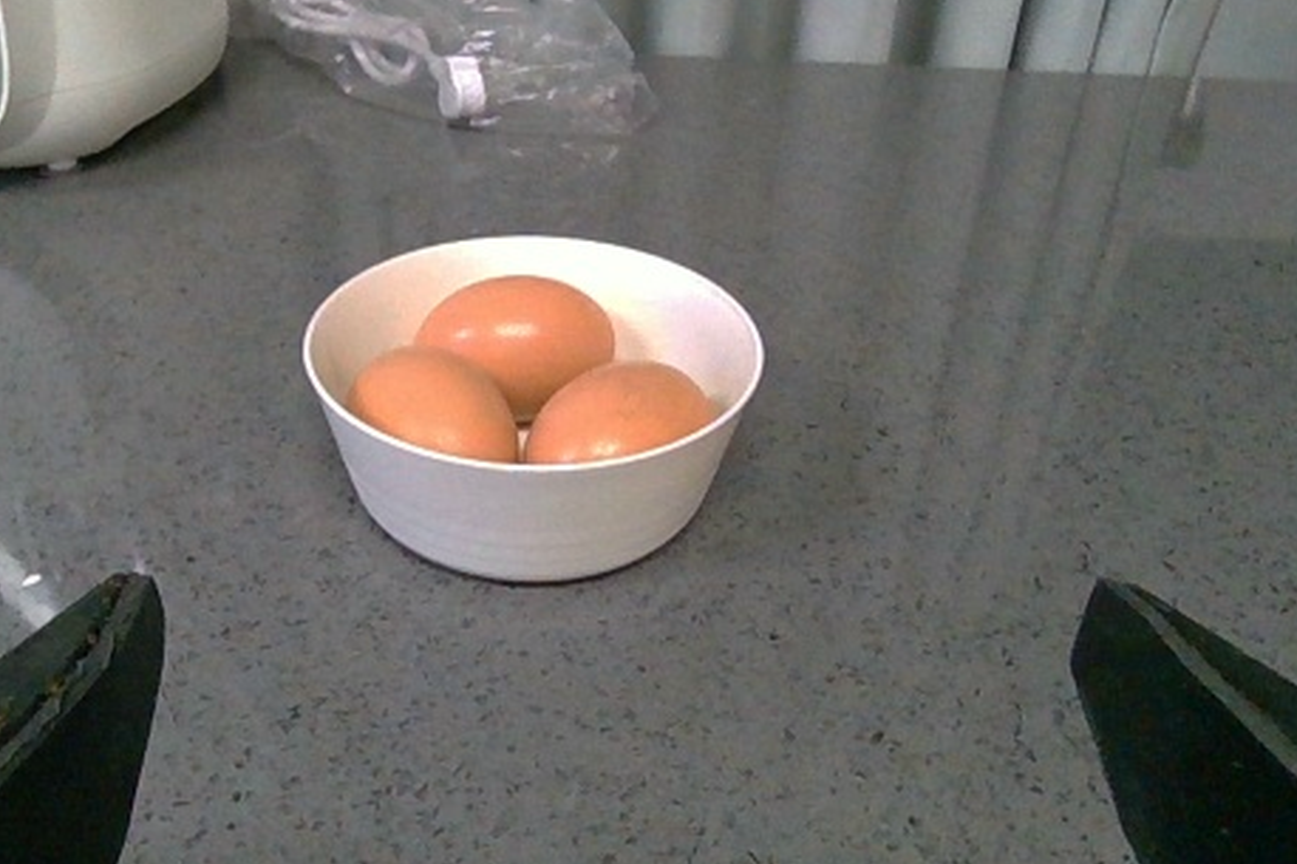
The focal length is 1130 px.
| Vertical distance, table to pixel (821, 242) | 0.0 inches |
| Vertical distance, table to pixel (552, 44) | 1.6 inches |
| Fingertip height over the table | 4.8 inches |
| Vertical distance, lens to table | 7.6 inches |
